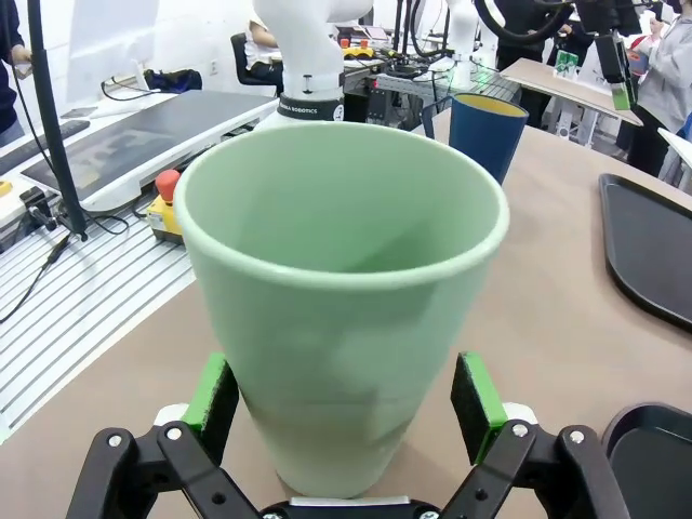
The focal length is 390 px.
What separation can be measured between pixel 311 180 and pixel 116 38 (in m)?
1.146

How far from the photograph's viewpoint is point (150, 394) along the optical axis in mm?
220

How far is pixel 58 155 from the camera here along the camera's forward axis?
402 mm

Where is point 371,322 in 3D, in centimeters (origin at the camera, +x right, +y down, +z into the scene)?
(0.5, 1.0, 7.5)

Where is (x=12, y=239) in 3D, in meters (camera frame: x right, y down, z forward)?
(-0.624, -0.054, 0.535)

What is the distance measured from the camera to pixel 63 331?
1.350 feet

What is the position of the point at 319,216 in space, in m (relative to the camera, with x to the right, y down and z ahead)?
(-0.011, -0.019, 0.146)

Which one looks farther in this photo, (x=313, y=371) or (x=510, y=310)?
(x=510, y=310)

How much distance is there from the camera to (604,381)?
239 mm

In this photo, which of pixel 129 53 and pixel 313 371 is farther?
pixel 129 53

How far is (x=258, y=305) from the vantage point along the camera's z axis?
0.246 feet

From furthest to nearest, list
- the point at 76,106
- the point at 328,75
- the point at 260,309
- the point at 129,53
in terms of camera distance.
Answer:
the point at 76,106 > the point at 129,53 > the point at 328,75 > the point at 260,309

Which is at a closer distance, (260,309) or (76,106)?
(260,309)

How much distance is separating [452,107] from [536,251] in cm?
16.5

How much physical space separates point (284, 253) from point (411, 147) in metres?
0.061

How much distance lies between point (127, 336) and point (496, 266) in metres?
0.313

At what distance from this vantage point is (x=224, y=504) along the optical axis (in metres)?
0.067

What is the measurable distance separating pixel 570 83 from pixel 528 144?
1.243 m

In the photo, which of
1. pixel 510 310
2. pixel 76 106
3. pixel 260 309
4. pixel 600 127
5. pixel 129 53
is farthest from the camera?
pixel 600 127

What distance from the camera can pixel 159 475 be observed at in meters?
0.086

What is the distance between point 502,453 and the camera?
0.081 m

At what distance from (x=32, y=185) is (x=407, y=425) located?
84.5cm

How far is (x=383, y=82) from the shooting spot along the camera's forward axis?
158.0 centimetres
